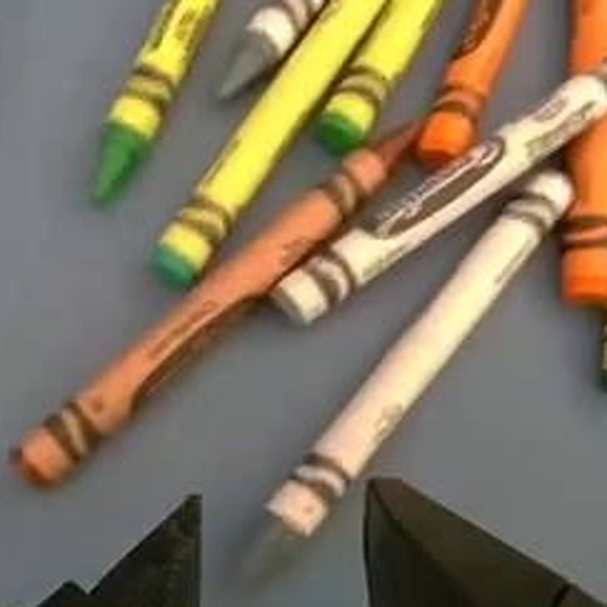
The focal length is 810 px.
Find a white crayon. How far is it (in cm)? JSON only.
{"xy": [428, 343], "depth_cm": 13.6}
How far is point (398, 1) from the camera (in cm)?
14.7
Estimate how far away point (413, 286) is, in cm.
14.2
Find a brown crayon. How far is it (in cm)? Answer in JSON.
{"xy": [51, 448], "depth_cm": 12.5}
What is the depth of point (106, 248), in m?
0.14
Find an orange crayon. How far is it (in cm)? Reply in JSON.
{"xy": [445, 143], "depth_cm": 14.1}
